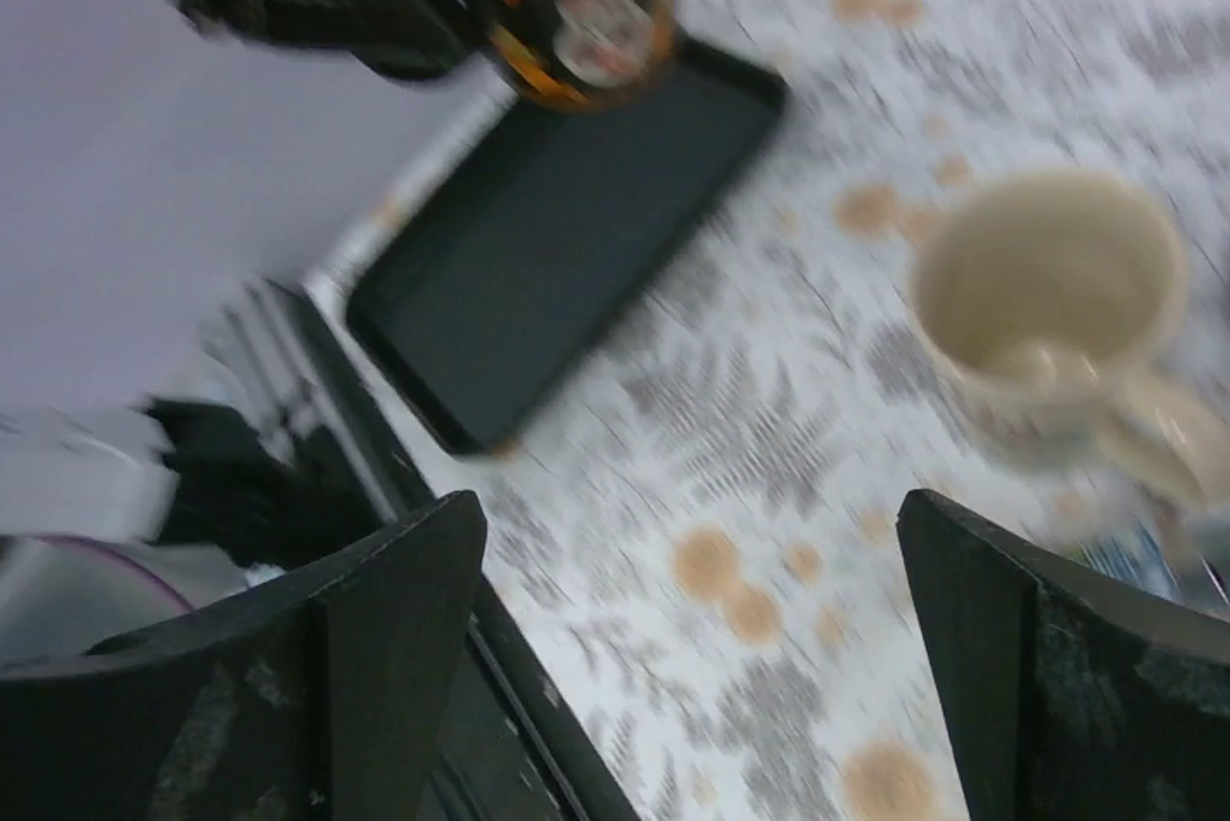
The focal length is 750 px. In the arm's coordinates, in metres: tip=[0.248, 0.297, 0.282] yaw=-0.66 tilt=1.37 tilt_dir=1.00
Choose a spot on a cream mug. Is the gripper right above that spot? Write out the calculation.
Cream mug: pixel (1044, 286)
Spot straight below the gripper: (914, 679)
Gap right in the image ≈ 0.091 m
Gap up in the image ≈ 0.148 m
Image right, in the arm's axes = (cos(yaw), sin(yaw)) = (cos(-0.66), sin(-0.66)) = (0.790, -0.613)
Image up, in the arm's axes = (-sin(yaw), cos(yaw)) = (0.613, 0.790)
Move = gap right × image right + gap up × image up = 0.091 × (0.790, -0.613) + 0.148 × (0.613, 0.790) = (0.163, 0.061) m
Target = tip + move = (0.248, 0.297) + (0.163, 0.061) = (0.411, 0.358) m
Length of the move = √(0.163² + 0.061²) = 0.174 m
Lined up (within 0.02 m)? 0.174 ≥ 0.02, so no
